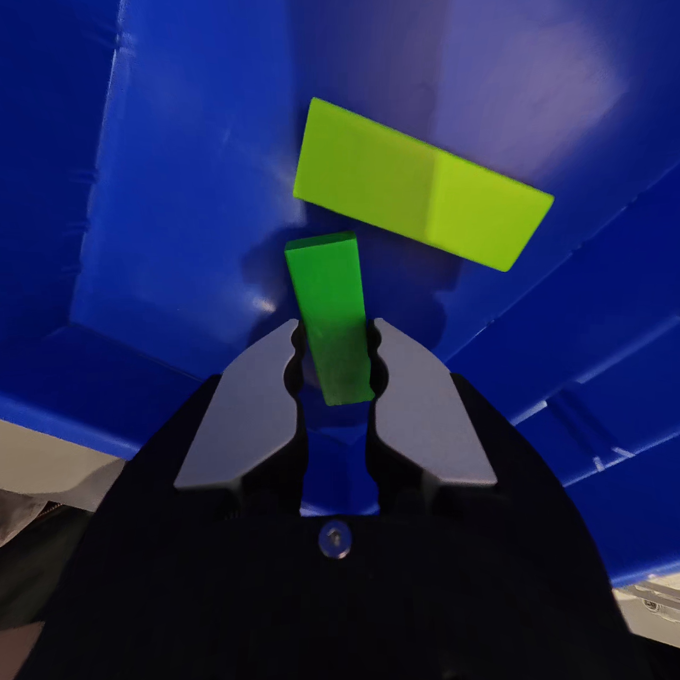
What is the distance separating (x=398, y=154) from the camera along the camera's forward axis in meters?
0.09

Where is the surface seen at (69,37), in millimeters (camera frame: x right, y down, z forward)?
(-75, -85, 80)

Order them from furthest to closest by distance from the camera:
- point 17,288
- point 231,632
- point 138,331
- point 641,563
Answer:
point 138,331, point 17,288, point 641,563, point 231,632

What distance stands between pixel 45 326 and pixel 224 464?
14.1cm

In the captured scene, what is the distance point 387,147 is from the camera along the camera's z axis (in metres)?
0.09

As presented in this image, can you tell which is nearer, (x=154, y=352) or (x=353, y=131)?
(x=353, y=131)

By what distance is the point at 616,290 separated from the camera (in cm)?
10.7

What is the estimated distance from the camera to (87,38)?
3.29 inches

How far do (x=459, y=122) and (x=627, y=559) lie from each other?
0.14 meters

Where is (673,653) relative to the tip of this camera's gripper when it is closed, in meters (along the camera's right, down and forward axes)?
(1.177, 1.112, 0.860)

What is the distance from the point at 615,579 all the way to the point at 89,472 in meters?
0.33

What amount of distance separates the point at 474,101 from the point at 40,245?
16.9 centimetres

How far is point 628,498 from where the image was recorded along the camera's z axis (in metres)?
0.08

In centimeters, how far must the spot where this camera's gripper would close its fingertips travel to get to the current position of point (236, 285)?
5.4

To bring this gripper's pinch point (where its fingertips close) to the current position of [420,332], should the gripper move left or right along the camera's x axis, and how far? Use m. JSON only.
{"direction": "right", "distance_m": 0.044}

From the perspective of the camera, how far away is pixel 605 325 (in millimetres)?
105

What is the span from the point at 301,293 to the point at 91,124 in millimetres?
93

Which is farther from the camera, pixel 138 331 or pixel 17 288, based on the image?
pixel 138 331

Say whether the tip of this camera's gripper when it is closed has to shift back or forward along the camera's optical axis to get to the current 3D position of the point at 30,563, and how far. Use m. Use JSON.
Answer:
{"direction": "forward", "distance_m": 0.318}

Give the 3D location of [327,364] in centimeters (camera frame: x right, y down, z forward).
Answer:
(-0.6, 1.3, 14.4)

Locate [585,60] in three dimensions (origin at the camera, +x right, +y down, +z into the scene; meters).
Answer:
(0.079, -0.091, 0.092)

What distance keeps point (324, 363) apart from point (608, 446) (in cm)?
10.9

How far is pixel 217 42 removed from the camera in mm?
92

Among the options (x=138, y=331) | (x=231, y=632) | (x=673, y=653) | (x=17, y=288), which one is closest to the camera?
(x=231, y=632)

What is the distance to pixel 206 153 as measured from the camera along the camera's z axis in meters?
0.11

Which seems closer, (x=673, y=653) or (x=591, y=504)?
(x=591, y=504)

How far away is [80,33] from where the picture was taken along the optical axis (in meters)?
0.08
